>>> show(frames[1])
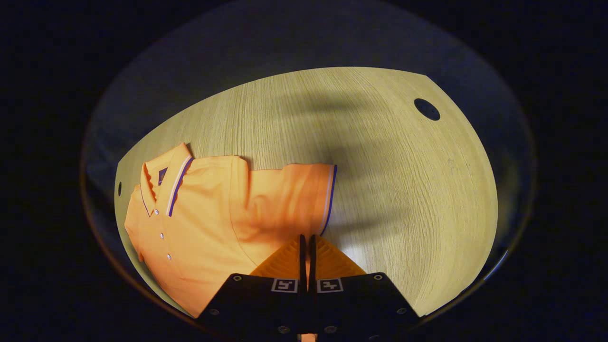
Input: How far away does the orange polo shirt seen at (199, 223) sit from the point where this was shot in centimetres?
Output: 14.8 centimetres
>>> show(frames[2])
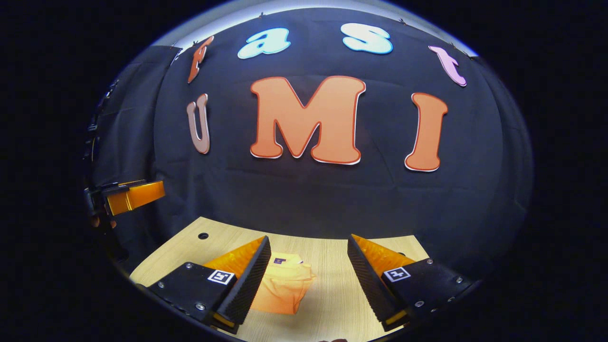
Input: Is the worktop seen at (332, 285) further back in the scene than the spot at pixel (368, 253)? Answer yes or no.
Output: Yes
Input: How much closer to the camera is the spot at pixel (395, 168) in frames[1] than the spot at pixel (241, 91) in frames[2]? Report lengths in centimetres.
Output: 27.7 centimetres
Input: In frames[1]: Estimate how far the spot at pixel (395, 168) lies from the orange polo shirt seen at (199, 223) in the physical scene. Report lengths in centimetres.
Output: 24.6 centimetres
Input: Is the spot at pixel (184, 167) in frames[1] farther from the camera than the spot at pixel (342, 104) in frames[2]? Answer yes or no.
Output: No
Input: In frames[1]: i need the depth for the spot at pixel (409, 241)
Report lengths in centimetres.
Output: 12.1 centimetres
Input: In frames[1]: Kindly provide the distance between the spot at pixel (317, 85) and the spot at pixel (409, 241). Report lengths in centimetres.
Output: 27.6 centimetres
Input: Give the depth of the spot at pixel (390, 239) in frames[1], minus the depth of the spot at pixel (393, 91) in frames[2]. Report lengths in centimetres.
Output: -21.9 centimetres
